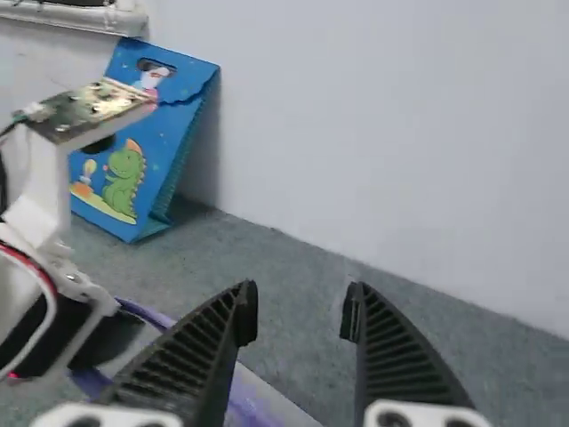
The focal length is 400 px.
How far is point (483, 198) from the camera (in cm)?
42.2
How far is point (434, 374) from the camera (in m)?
0.08
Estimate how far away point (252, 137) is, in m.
0.54
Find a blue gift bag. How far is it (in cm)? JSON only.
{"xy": [123, 184], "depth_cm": 54.3}
